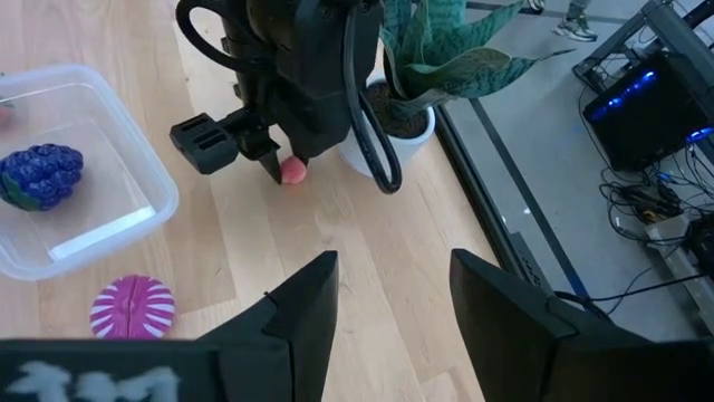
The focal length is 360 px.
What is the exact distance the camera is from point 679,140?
1.843 metres

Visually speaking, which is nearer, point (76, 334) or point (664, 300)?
point (76, 334)

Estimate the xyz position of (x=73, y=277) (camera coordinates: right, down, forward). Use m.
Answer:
(-0.231, 0.060, 0.288)

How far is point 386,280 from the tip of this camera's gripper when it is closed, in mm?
278

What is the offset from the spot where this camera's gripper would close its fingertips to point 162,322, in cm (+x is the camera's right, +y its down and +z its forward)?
(-15.8, 7.1, 16.0)

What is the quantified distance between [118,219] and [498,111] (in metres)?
2.014

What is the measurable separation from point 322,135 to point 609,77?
276.4 centimetres

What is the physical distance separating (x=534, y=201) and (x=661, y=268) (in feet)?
2.416

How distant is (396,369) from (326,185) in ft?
0.662

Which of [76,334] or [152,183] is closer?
[76,334]

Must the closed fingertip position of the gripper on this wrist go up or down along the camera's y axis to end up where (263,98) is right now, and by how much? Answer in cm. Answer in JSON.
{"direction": "up", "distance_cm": 10.1}

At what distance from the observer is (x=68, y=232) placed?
0.986 feet

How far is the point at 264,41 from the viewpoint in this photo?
0.225m

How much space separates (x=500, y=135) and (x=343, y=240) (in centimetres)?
175.0

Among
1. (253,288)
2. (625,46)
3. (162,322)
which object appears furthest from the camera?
(625,46)

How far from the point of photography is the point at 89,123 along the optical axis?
34.6 cm

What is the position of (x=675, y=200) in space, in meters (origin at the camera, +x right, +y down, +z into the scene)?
(1.719, -0.014, 1.937)

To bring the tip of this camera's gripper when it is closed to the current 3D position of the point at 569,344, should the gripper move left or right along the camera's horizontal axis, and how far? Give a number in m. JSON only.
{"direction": "right", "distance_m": 0.022}

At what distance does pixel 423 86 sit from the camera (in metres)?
0.300

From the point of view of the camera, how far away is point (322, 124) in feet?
0.887

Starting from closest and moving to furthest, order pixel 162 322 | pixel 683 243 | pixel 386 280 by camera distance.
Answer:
pixel 162 322 < pixel 386 280 < pixel 683 243

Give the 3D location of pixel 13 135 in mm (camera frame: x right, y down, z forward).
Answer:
(-308, -60, 319)

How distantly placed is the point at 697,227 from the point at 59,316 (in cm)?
230.2

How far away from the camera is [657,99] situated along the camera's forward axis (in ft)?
6.342

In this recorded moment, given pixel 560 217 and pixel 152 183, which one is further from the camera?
pixel 560 217

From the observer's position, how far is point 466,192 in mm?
467

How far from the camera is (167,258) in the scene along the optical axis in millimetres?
318
